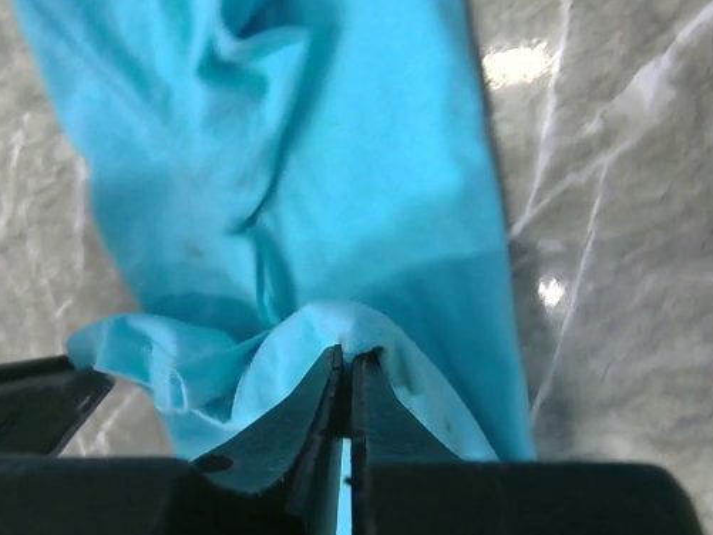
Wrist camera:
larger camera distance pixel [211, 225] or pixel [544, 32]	Pixel [211, 225]
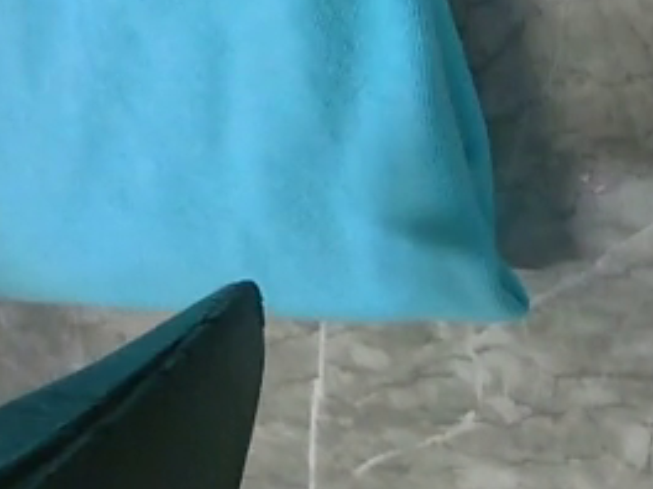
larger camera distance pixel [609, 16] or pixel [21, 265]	Pixel [21, 265]
